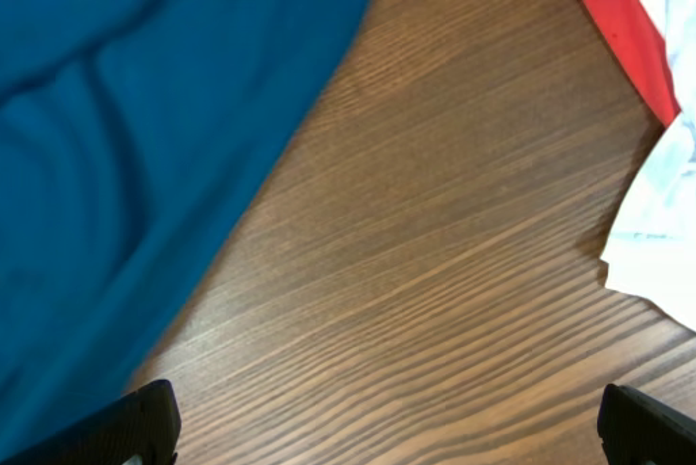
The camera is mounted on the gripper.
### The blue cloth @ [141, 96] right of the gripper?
No

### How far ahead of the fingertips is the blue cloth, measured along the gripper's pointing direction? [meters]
The blue cloth: 0.246 m.

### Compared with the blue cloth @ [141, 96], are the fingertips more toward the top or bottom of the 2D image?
The fingertips are closer to the bottom edge than the blue cloth @ [141, 96].

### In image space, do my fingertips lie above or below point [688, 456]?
The fingertips appear above point [688, 456] in the photo.

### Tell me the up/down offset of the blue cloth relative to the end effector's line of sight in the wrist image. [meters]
Roughly 0.038 m up.

